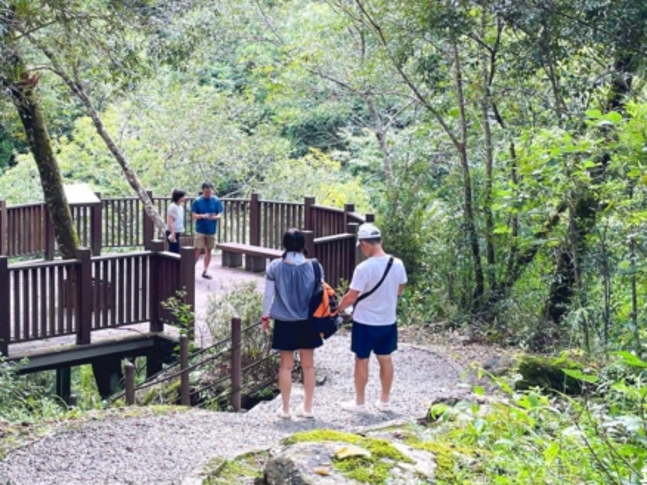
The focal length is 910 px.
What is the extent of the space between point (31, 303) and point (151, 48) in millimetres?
4115

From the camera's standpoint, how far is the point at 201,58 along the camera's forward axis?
48.5 ft

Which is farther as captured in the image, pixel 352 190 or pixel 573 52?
pixel 352 190

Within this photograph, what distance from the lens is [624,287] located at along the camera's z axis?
980 centimetres

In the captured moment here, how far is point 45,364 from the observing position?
389 inches

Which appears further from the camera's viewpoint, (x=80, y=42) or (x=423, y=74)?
(x=423, y=74)

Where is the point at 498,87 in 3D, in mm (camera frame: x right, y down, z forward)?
(2574, -2340, 14038)

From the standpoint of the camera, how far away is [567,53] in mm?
11567

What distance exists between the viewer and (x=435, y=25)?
12.6 m

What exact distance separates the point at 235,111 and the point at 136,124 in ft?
8.19

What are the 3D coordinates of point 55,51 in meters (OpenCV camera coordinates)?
(-3.37, -2.41, 10.97)

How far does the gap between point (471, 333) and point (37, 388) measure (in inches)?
253

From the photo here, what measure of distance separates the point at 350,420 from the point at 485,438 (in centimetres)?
375

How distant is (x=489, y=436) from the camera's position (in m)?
4.14

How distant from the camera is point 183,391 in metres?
9.64

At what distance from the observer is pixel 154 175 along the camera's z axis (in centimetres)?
2147

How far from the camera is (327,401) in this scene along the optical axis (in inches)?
358

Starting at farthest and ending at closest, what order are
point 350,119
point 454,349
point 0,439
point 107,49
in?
point 350,119 → point 454,349 → point 107,49 → point 0,439

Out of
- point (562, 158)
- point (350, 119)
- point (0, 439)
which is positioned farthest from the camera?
point (350, 119)

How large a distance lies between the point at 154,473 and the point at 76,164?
686 inches

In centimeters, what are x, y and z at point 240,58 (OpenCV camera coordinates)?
(-207, -456, 2216)

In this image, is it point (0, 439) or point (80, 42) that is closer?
point (0, 439)

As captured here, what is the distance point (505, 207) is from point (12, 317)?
523cm
